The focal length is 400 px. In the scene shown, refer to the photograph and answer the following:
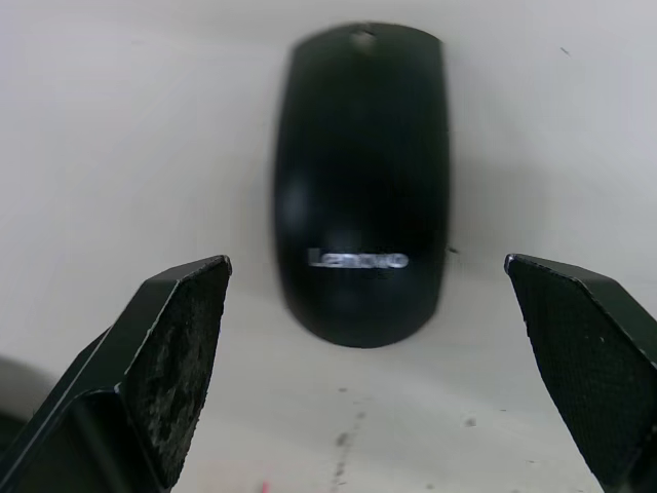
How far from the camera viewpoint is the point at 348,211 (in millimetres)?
117

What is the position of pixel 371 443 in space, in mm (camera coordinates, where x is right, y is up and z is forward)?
(13, -62, 122)

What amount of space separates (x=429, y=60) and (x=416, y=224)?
62 mm

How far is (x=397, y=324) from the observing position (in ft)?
0.40

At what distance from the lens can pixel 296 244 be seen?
121mm

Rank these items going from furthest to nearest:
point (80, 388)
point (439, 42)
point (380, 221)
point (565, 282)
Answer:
point (439, 42) > point (380, 221) > point (565, 282) > point (80, 388)

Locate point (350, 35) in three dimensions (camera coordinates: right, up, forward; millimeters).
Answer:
(8, 72, 139)

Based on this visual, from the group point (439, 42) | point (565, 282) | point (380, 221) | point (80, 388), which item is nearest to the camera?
point (80, 388)

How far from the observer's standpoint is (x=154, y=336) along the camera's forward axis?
0.06m

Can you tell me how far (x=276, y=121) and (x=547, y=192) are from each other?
0.318ft

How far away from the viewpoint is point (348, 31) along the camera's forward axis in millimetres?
142

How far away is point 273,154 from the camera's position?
0.14m

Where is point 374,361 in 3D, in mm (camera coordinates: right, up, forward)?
(15, -38, 128)

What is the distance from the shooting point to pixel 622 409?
0.06 metres

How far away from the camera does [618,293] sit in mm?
70

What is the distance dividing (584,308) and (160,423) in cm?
7.4

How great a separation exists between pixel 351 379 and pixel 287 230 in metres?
0.05

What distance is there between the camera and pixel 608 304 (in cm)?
6.7

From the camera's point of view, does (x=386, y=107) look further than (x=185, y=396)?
Yes

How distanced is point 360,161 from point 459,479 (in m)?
0.09

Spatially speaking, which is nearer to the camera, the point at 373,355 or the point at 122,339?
the point at 122,339

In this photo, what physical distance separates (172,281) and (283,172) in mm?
66

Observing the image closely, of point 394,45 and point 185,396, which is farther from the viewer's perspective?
point 394,45
